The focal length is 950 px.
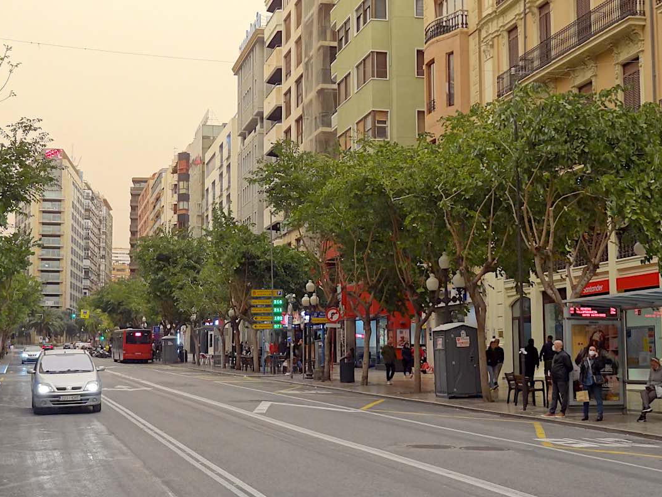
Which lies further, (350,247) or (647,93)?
(350,247)

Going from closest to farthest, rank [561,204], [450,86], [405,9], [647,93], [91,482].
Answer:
[91,482] < [561,204] < [647,93] < [450,86] < [405,9]

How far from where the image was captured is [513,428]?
2081cm

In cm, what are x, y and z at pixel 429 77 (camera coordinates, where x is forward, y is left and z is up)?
(4747, -490, 855)

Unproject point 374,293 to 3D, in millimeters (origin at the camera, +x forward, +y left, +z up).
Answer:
(39398, -1805, -1886)

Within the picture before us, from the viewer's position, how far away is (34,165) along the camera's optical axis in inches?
1221

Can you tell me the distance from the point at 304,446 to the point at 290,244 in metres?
51.7

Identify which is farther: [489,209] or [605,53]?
[605,53]

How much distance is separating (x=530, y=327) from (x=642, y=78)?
12.5 meters

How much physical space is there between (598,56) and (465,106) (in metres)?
10.2

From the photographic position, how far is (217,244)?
5785 cm

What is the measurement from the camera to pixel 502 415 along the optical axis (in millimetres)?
24785

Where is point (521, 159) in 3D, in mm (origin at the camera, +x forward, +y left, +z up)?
(24275, -4862, 2278)

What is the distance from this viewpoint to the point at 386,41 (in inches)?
2181

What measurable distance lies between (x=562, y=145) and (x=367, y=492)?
573 inches

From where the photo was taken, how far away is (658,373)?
22792mm

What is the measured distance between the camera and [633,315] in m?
28.5

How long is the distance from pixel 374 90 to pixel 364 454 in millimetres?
41372

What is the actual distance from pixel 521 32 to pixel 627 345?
1872 centimetres

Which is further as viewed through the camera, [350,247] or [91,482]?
[350,247]

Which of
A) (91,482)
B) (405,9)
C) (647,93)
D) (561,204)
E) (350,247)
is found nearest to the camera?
(91,482)

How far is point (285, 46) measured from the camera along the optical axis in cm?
7898

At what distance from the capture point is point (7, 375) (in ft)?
176
